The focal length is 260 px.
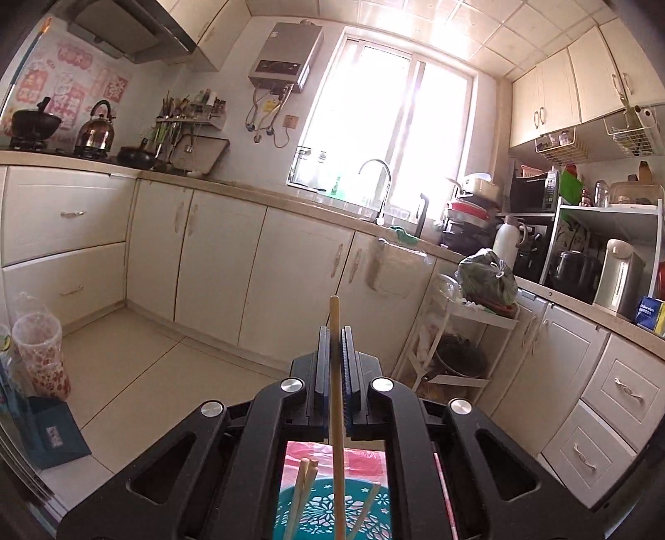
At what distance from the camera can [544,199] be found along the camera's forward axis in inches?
39.40

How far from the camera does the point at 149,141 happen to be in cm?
125.8

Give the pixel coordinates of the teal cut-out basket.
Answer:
(328,511)

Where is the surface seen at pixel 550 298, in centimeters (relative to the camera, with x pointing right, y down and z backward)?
(81.1, 10.6, -68.1)

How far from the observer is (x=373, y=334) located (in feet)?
3.572

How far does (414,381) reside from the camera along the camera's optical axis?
901 mm

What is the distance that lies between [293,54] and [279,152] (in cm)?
69.7

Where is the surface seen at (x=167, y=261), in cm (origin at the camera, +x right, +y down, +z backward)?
(-78.7, -3.9, -105.6)

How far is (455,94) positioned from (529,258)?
1356 millimetres

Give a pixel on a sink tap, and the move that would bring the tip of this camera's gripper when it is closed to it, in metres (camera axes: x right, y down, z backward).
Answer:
(388,182), offset (0.350, -0.560, -1.329)

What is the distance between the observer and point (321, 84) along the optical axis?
1382 millimetres

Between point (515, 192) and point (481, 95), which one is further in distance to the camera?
point (481, 95)

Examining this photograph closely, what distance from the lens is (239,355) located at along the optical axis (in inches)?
45.27

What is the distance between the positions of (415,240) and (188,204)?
3.292ft

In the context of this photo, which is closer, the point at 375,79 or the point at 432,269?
the point at 432,269

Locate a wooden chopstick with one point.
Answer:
[336, 398]

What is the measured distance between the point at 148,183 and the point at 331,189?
108.3 cm

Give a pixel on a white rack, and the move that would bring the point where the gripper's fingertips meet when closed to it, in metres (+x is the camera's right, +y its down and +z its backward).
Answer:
(465, 332), offset (0.622, 0.254, -0.910)

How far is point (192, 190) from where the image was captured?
3.247 ft

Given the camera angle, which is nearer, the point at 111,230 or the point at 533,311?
the point at 533,311

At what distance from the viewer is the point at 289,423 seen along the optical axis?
0.064 metres
